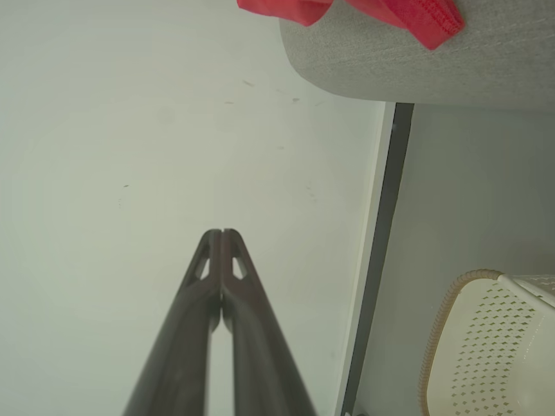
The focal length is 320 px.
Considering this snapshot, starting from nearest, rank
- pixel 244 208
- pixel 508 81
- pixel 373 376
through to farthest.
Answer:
pixel 508 81, pixel 244 208, pixel 373 376

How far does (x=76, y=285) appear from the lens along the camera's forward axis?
637 mm

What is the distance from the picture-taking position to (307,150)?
646 millimetres

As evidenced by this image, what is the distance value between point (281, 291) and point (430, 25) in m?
0.66

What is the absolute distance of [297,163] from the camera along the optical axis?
65.2 centimetres

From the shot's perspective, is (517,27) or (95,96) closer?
(517,27)

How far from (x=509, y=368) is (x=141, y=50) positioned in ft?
2.51

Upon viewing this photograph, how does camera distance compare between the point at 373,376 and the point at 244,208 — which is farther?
the point at 373,376

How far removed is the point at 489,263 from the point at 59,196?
2.538 ft

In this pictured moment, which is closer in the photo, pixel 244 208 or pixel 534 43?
pixel 534 43

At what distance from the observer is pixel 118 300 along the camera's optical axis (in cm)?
67.5

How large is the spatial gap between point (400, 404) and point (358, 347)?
6.60 inches

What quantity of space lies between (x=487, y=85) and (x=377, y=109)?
45.3 centimetres

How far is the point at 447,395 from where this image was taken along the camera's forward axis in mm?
487

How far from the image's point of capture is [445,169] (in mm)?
617

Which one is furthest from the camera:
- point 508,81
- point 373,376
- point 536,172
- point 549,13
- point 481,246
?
point 373,376

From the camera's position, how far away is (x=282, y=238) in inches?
27.97

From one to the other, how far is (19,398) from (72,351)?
0.753ft

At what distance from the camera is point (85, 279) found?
63.7 cm

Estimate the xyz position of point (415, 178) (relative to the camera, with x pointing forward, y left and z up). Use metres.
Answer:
(0.688, -0.281, 0.061)

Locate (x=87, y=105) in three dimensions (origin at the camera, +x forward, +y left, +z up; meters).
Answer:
(0.522, 0.332, 0.182)

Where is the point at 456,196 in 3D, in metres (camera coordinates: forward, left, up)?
(0.597, -0.315, 0.020)

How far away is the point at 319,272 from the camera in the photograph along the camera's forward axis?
0.77 meters
